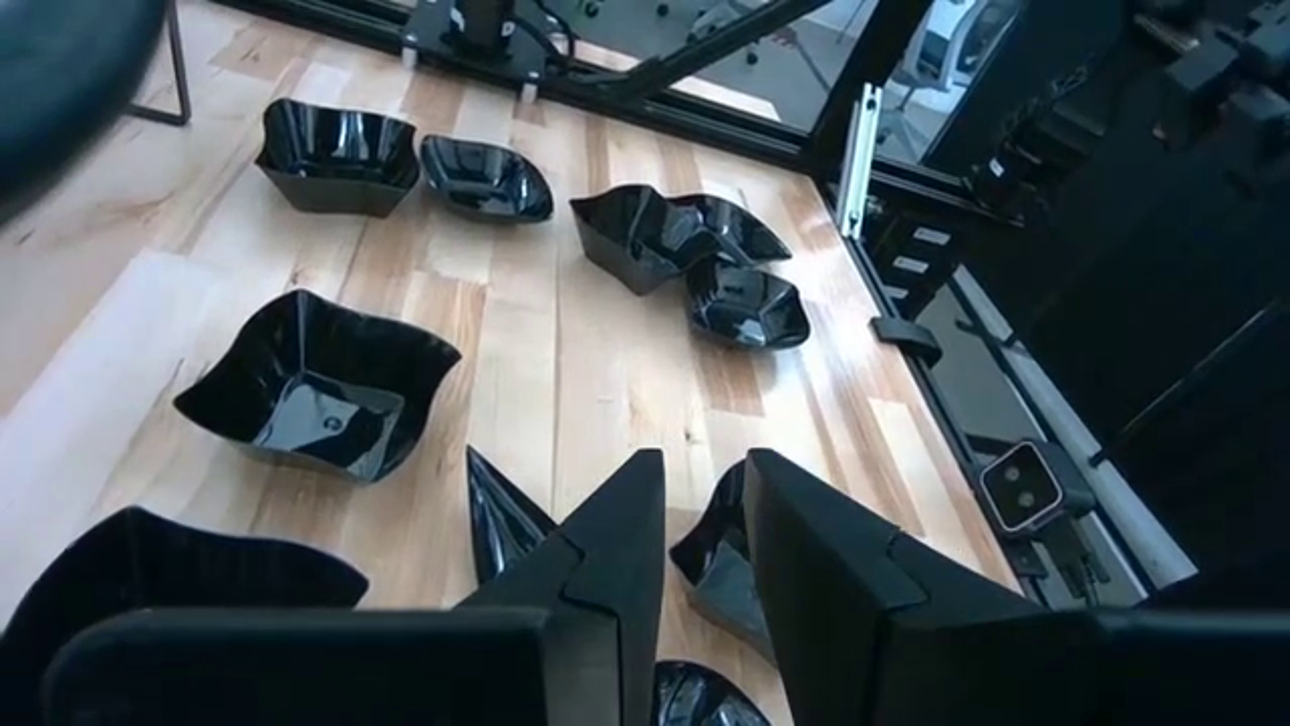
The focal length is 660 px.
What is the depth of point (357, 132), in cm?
43.8
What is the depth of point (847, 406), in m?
0.44
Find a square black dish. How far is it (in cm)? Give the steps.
Pixel: (319, 386)
Edges: (293, 452), (341, 306)
Apparent size = √((341 − 293)² + (452 − 306)²) = 154 px
True size ≈ 7.0 cm
Depth = focal length × true size ÷ apparent size = 660 × 7.0 ÷ 154 = 30.0 cm
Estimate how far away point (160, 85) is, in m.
0.44
